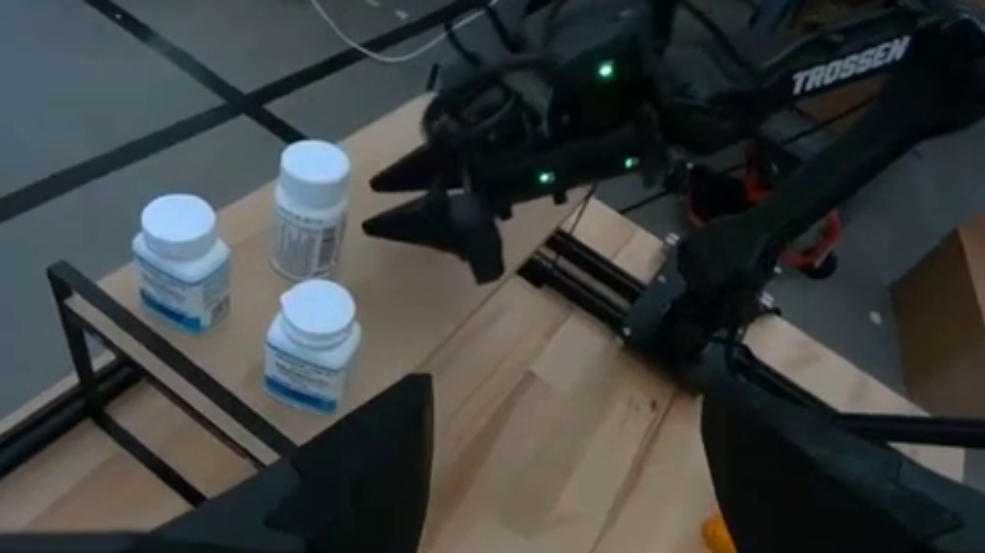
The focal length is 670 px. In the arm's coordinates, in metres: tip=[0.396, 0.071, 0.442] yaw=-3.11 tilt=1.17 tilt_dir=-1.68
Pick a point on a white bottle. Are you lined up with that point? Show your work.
White bottle: at (314, 335)
Going straight down, the gripper lands: below the image
Error right in the image ≈ -0.055 m
Error up in the image ≈ 0.179 m
Image right, in the arm's axes = (cos(yaw), sin(yaw)) = (cos(-3.11), sin(-3.11)) = (-1.000, -0.032)
Image up, in the arm's axes = (-sin(yaw), cos(yaw)) = (0.032, -1.000)
Move = error right × image right + error up × image up = -0.055 × (-1.000, -0.032) + 0.179 × (0.032, -1.000) = (0.061, -0.177) m
New position = tip + move = (0.396, 0.071) + (0.061, -0.177) = (0.457, -0.106) m
Distance to move = √(0.061² + (-0.177)²) = 0.187 m
Lined up (within 0.02 m)? 0.187 ≥ 0.02, so no
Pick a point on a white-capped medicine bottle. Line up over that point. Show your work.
White-capped medicine bottle: at (182, 252)
Going straight down, the gripper lands: below the image
Error right in the image ≈ -0.139 m
Error up in the image ≈ 0.224 m
Image right, in the arm's axes = (cos(yaw), sin(yaw)) = (cos(-3.11), sin(-3.11)) = (-1.000, -0.032)
Image up, in the arm's axes = (-sin(yaw), cos(yaw)) = (0.032, -1.000)
Move = error right × image right + error up × image up = -0.139 × (-1.000, -0.032) + 0.224 × (0.032, -1.000) = (0.146, -0.220) m
New position = tip + move = (0.396, 0.071) + (0.146, -0.220) = (0.542, -0.149) m
Distance to move = √(0.146² + (-0.220)²) = 0.264 m
Lined up to begin with (within 0.02 m)? 0.264 ≥ 0.02, so no
